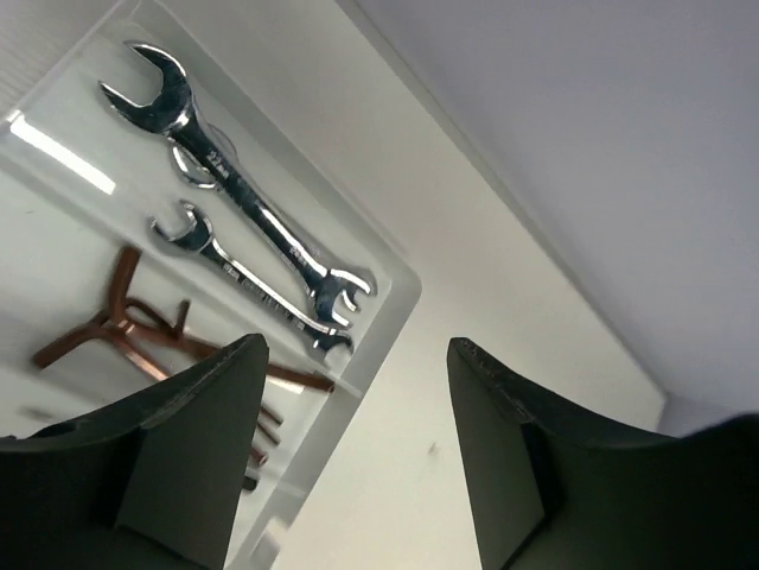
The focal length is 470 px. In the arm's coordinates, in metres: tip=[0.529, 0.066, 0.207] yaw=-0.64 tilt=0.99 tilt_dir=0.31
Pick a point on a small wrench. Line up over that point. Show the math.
Small wrench: at (196, 242)
Spot straight below the gripper: (176, 291)
Offset right in the image ≈ 0.014 m
Offset up in the image ≈ 0.029 m
Image right, in the arm's axes = (cos(yaw), sin(yaw)) = (cos(-0.64), sin(-0.64)) = (0.802, -0.597)
Image up, in the arm's axes = (-sin(yaw), cos(yaw)) = (0.597, 0.802)
Move = offset right * image right + offset up * image up = 0.014 * (0.802, -0.597) + 0.029 * (0.597, 0.802) = (0.029, 0.015) m
New position = tip + move = (0.529, 0.066) + (0.029, 0.015) = (0.558, 0.081) m
Length of the move = sqrt(0.029^2 + 0.015^2) = 0.033 m
Lined up before the move (within 0.02 m)? 0.033 >= 0.02, so no
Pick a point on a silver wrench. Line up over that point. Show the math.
Silver wrench: at (172, 115)
Spot straight below the gripper: (176, 291)
Offset right in the image ≈ 0.001 m
Offset up in the image ≈ 0.101 m
Image right, in the arm's axes = (cos(yaw), sin(yaw)) = (cos(-0.64), sin(-0.64)) = (0.802, -0.597)
Image up, in the arm's axes = (-sin(yaw), cos(yaw)) = (0.597, 0.802)
Move = offset right * image right + offset up * image up = 0.001 * (0.802, -0.597) + 0.101 * (0.597, 0.802) = (0.061, 0.080) m
New position = tip + move = (0.529, 0.066) + (0.061, 0.080) = (0.590, 0.146) m
Length of the move = sqrt(0.061^2 + 0.080^2) = 0.101 m
Lined up before the move (within 0.02 m)? 0.101 >= 0.02, so no
